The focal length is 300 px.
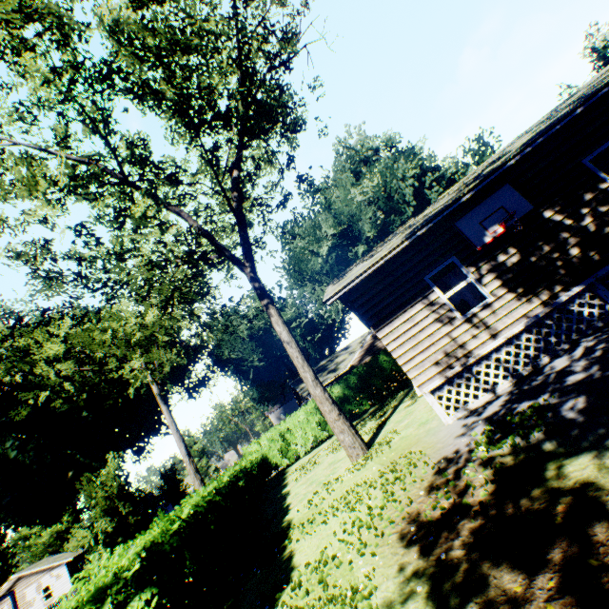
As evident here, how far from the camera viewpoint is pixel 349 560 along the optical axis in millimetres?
5000

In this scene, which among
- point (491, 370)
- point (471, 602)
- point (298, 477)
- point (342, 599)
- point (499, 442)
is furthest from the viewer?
point (298, 477)

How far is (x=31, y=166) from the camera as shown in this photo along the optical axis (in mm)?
12070

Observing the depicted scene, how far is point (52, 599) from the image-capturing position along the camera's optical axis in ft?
120

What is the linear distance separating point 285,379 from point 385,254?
56.6 metres

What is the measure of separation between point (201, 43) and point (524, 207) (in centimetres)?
1138

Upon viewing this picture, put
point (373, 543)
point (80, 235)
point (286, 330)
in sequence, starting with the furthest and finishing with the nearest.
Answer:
point (286, 330), point (80, 235), point (373, 543)

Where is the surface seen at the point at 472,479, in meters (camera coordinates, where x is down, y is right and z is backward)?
(2.85, 2.74, -4.98)

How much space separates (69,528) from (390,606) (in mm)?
60491

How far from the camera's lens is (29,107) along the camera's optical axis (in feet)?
34.8

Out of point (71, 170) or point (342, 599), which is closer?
point (342, 599)

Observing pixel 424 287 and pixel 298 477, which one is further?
pixel 298 477

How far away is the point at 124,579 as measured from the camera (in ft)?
14.1

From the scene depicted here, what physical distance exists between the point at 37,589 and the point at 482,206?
59847mm

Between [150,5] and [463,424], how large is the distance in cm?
1689

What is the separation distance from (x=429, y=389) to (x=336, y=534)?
4.21m

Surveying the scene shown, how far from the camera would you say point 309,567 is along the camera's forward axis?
5820mm

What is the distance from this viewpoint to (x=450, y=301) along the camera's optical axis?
17812 millimetres

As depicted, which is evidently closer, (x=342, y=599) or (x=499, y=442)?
(x=342, y=599)

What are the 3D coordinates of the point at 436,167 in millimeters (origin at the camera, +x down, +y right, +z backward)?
(-12998, 12545, -28984)

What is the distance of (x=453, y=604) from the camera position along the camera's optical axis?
3.08 metres

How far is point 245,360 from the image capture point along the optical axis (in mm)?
51719

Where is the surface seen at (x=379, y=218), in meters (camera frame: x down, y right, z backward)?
(-8.04, 6.97, -28.42)
